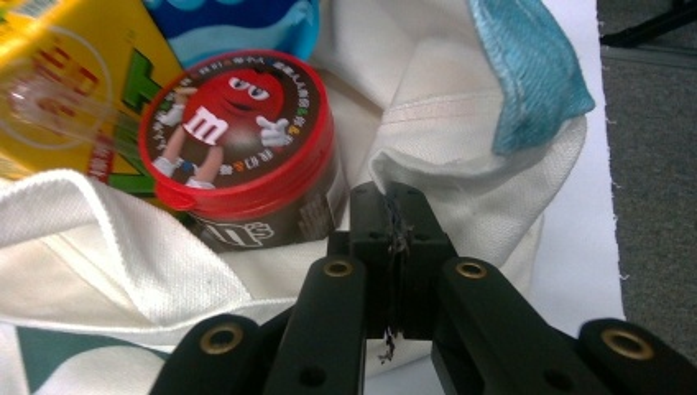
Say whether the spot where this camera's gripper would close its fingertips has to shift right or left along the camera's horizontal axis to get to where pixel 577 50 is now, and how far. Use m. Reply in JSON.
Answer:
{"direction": "right", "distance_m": 0.136}

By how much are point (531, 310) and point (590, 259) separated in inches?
5.00

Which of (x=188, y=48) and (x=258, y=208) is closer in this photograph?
(x=258, y=208)

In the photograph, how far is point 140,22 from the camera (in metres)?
0.119

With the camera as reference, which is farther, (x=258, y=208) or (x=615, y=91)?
(x=615, y=91)

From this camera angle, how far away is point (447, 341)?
0.073 m

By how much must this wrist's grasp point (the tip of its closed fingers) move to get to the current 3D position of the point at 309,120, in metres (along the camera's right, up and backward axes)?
(-0.021, 0.031, -0.001)

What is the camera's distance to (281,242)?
120 millimetres

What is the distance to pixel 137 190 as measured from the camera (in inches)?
5.38

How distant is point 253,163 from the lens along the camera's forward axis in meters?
0.106

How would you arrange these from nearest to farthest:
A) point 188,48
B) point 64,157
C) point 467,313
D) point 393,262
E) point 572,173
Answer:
point 467,313 → point 393,262 → point 64,157 → point 188,48 → point 572,173

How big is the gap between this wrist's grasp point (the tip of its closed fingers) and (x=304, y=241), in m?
0.030

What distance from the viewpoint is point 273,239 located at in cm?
11.4

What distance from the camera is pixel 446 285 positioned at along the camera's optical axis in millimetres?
69

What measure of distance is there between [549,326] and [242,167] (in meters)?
0.086

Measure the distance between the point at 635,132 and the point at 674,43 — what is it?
0.389 meters

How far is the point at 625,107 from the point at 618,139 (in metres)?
0.118

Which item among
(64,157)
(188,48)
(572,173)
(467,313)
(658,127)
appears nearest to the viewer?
(467,313)

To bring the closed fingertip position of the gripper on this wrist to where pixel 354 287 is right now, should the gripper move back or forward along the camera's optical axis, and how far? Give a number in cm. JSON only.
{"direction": "back", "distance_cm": 4.6}

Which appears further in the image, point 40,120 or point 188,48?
point 188,48

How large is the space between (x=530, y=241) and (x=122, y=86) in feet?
0.540

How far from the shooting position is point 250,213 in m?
0.112

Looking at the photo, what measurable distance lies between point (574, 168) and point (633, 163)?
0.940 meters

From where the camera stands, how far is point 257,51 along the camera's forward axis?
0.438 ft

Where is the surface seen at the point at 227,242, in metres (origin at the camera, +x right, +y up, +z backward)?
(-0.039, -0.015, -0.115)

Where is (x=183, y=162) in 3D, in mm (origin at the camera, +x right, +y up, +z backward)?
(-50, 11, -109)

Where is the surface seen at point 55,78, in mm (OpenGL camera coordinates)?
(-82, 33, -99)
